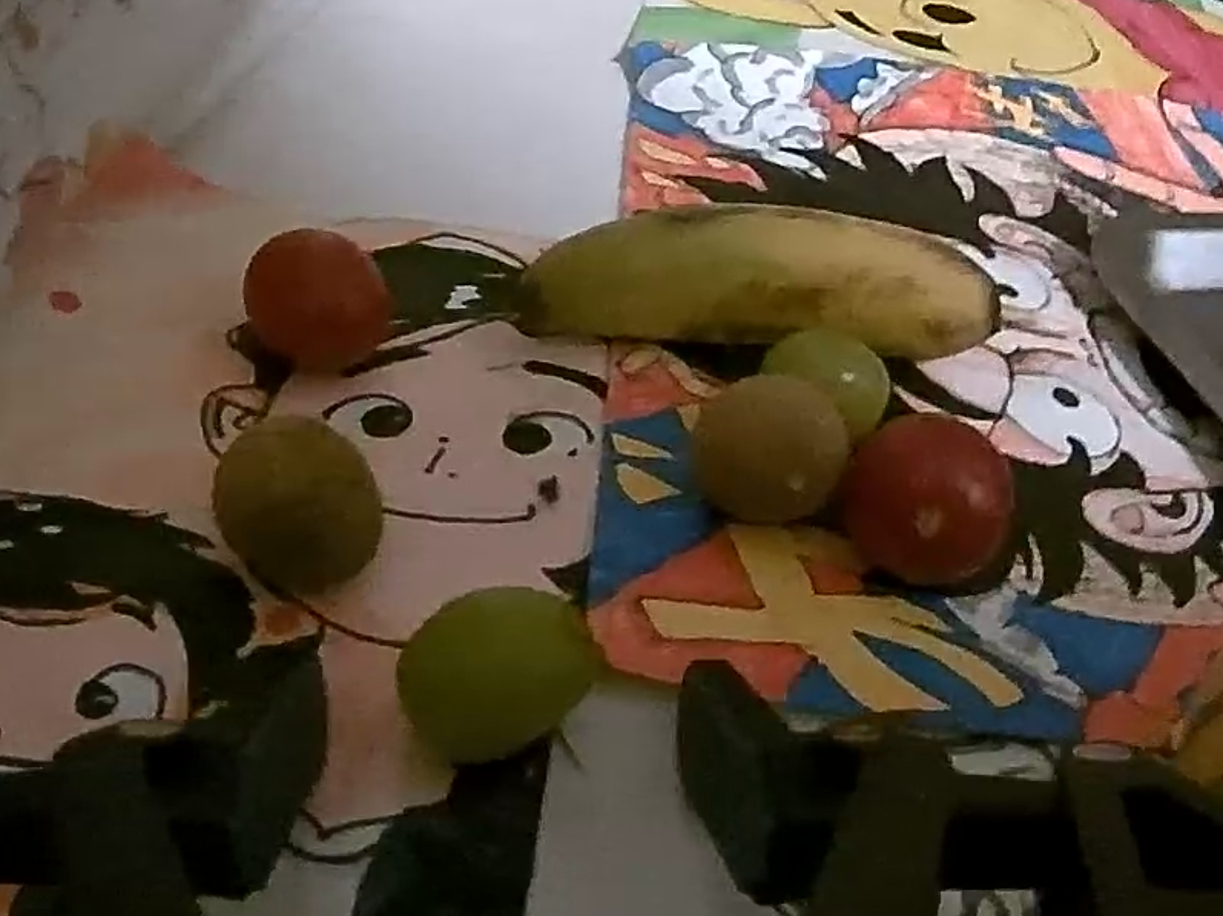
If a photographer sorted just the spotted banana and the green grape @ [494, 674] into near and far layers, would the green grape @ [494, 674] go in the background or the foreground?
A: the foreground
B: the background

A

Would moving the spotted banana rightward in the camera view bring it horizontally closer to the green grape @ [494, 674]?
A: no
B: yes

A

Would the green grape @ [494, 674] need a longer hook than the red fruit @ [318, 298] to pull it in to the camera?
A: no
B: yes

A

Would moving the gripper leftward in the image take it from the spotted banana toward the red fruit @ [318, 298]?
A: no
B: yes

B

